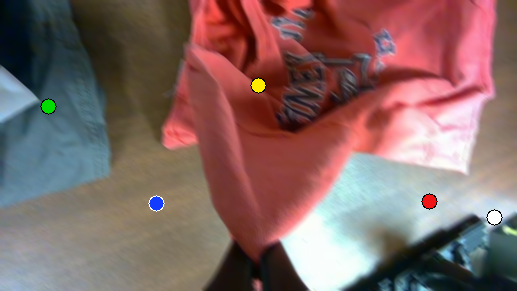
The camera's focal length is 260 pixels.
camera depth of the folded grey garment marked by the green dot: 20.0 centimetres.
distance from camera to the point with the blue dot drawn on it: 29.4 centimetres.
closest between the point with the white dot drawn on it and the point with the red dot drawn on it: The point with the red dot drawn on it.
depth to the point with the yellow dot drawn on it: 28.8 centimetres.
